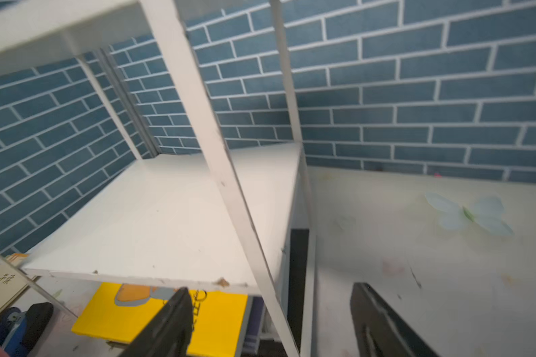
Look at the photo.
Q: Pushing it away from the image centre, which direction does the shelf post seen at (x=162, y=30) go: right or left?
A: Left.
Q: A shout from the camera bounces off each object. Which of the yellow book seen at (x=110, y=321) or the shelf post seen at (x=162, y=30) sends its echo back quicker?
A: The shelf post.
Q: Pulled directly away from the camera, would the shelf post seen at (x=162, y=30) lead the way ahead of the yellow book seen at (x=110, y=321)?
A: No.
